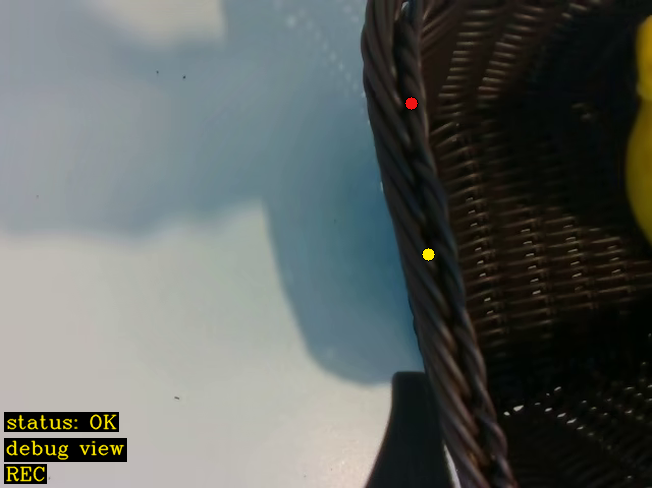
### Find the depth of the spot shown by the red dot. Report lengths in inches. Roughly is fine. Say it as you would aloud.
four inches

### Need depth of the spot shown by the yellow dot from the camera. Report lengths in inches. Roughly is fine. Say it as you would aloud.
four inches

